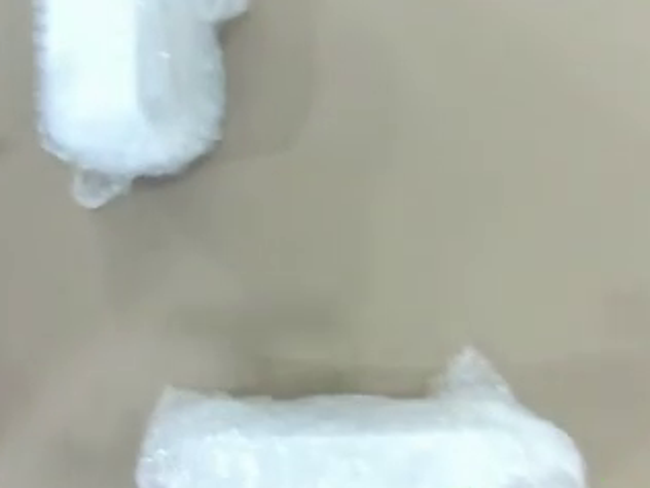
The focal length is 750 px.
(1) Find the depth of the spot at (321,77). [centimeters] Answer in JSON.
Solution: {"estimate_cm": 37.5}
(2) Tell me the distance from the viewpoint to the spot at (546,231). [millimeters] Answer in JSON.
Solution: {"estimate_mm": 362}
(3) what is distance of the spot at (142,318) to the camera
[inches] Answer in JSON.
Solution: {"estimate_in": 14.4}
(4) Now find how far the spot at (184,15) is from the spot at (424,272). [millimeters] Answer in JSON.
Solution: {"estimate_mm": 165}
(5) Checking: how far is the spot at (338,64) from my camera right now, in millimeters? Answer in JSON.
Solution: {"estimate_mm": 375}
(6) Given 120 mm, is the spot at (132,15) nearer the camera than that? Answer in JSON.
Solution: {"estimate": false}
